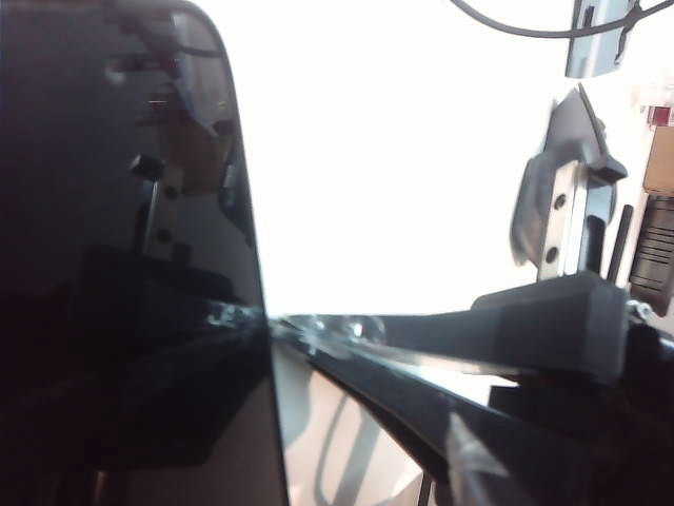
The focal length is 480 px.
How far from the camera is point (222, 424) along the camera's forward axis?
11.6 centimetres

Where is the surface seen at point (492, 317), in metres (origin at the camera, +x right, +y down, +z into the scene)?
(0.039, 0.017, 0.129)

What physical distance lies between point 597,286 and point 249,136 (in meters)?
0.10

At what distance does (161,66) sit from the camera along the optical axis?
0.08 m

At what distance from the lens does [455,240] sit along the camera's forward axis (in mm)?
225

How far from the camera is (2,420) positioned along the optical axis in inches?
2.93

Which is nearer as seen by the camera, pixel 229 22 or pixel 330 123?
pixel 229 22

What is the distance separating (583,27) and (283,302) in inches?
11.39

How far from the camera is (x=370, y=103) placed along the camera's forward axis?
143mm

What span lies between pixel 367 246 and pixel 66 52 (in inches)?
4.15

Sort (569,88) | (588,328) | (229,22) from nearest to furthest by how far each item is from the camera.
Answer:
(229,22) < (588,328) < (569,88)

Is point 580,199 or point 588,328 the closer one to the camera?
point 588,328

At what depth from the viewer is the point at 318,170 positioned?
129 mm

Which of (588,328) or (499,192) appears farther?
(499,192)

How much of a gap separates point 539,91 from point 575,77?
0.06m

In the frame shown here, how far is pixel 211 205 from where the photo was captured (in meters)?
0.10

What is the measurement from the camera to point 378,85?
0.476 ft

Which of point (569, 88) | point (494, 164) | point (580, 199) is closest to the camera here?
point (580, 199)

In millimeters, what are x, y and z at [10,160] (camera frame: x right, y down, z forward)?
(-48, -13, 69)

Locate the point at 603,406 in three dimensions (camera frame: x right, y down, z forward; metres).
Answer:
(0.069, 0.040, 0.128)

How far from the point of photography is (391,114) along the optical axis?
0.15m

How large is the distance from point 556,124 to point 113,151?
0.959 ft

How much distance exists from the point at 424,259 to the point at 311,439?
8.6 centimetres
